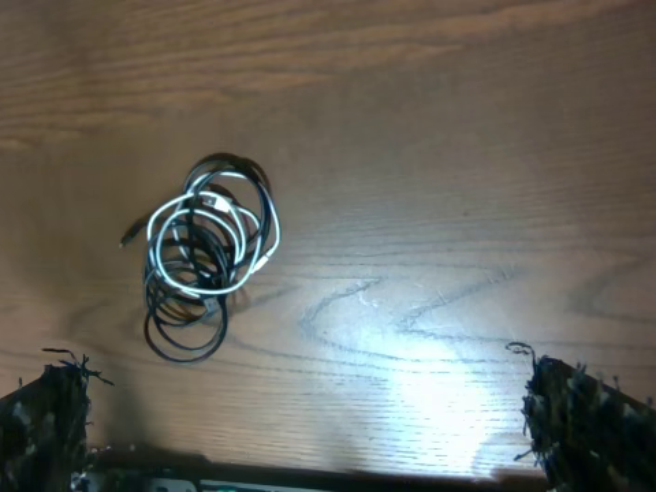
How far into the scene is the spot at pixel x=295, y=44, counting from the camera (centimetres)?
37.7 cm.
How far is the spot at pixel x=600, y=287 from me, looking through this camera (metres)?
0.362 m.
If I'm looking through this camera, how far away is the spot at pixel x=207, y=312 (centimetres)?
42.9 cm.
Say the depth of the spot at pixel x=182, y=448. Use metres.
0.502 m.
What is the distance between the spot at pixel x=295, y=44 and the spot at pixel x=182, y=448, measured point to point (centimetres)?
45.0 cm.
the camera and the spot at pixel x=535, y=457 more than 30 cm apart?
Yes.
